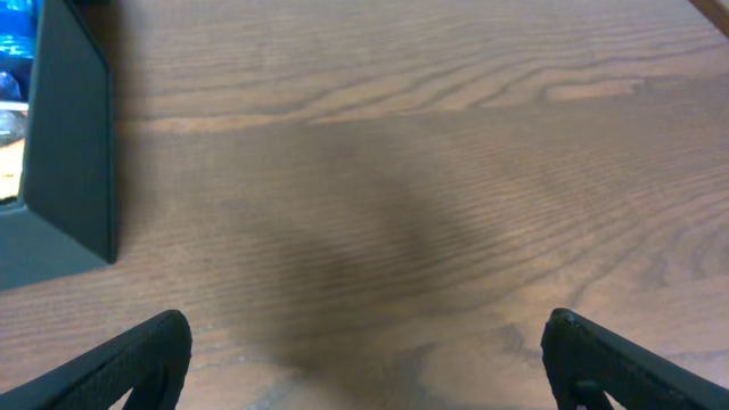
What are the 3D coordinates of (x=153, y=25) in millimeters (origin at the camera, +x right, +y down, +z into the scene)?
(-188, -161, 331)

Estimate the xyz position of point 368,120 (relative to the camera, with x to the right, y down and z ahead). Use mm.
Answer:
(6, -68, 304)

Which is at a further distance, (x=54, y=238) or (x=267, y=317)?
(x=267, y=317)

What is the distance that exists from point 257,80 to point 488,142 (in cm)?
20.0

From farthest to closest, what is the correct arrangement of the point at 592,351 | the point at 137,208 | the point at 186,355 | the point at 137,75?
the point at 137,75 → the point at 137,208 → the point at 186,355 → the point at 592,351

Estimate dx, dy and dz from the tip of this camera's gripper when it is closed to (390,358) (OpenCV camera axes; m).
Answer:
(0.017, 0.057, 0.123)

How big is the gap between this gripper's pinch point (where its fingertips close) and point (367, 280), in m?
0.145

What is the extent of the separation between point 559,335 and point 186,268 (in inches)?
8.33

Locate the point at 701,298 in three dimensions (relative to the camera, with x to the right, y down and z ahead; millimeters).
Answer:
(241, 68, 259)

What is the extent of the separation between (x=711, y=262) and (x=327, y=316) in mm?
288

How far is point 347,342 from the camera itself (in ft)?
0.720

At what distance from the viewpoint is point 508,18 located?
0.397m

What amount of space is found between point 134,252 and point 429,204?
0.199 metres

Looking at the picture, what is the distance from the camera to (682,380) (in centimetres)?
6.2

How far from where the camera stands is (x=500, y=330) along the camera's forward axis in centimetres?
23.3

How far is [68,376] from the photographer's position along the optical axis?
0.203 feet

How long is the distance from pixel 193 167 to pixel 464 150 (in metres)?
0.208

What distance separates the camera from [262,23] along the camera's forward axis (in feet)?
1.141

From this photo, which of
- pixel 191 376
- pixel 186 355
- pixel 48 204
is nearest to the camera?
pixel 186 355

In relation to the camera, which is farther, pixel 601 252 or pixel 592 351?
pixel 601 252

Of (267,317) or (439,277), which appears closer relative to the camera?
(267,317)

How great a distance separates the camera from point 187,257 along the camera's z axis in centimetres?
23.3

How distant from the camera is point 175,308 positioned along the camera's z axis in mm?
218

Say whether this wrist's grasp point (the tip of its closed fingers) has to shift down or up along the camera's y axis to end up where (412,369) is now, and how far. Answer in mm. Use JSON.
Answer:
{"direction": "down", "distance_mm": 63}

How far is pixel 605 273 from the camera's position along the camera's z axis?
0.260 metres

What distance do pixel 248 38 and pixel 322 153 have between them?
5.69 inches

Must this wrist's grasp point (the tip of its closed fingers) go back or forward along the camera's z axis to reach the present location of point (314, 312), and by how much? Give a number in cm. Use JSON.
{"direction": "forward", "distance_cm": 13.1}
